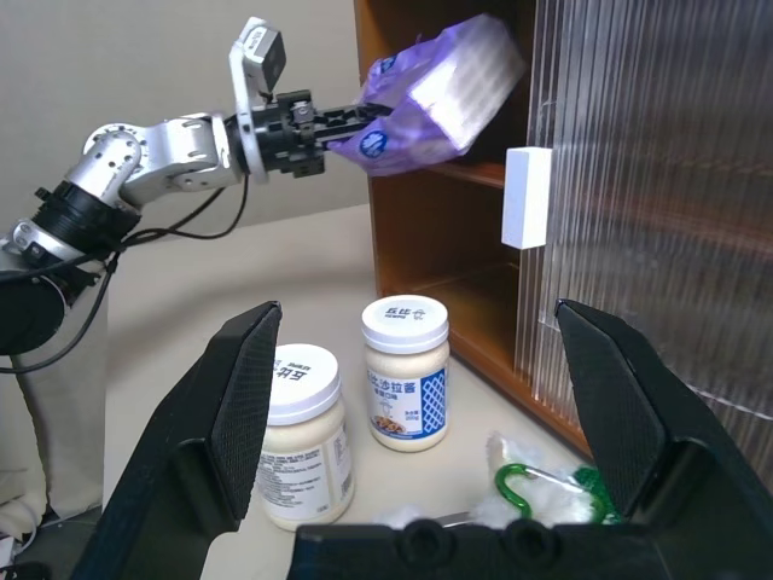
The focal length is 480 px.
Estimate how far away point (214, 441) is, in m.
0.07
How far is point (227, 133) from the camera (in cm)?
36.9
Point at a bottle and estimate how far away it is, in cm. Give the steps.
Location: (404, 326)
Edges: (405, 295), (405, 451)
Apparent size = 451 - 295 = 156 px
Real size: about 10.0 cm
Distance = focal length * real size / apparent size = 480 * 10.0 / 156 = 30.8 cm
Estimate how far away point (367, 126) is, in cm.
36.0
